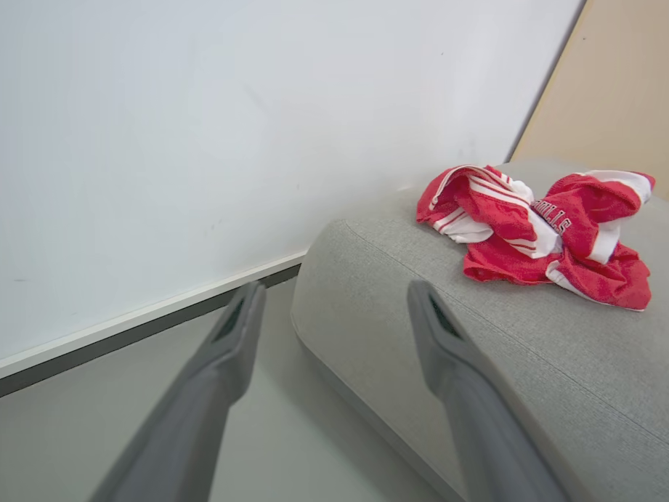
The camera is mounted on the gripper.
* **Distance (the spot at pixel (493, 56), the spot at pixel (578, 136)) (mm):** 495
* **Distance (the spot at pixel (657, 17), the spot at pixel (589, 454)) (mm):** 1351
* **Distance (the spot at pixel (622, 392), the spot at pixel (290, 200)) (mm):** 619
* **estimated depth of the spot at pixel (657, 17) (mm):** 1033
